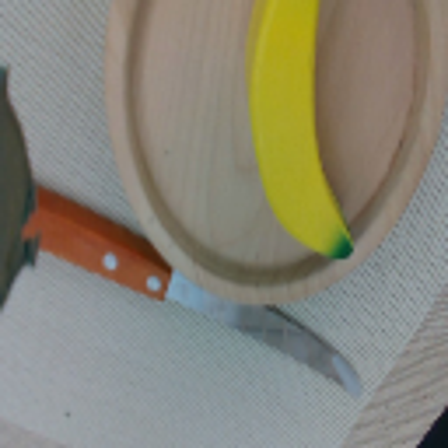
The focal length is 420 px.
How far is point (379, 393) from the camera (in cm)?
22.3
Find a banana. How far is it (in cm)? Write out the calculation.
Position in the image: (299, 120)
Endpoints: (252, 136), (314, 127)
Span in the image = √((314 - 252)² + (136 - 127)²) = 63 px
Actual span ≈ 2.1 cm
Depth = focal length × actual span / span in the image = 420 × 2.1 / 63 = 14.0 cm
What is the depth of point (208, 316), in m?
0.206
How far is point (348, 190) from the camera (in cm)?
17.2
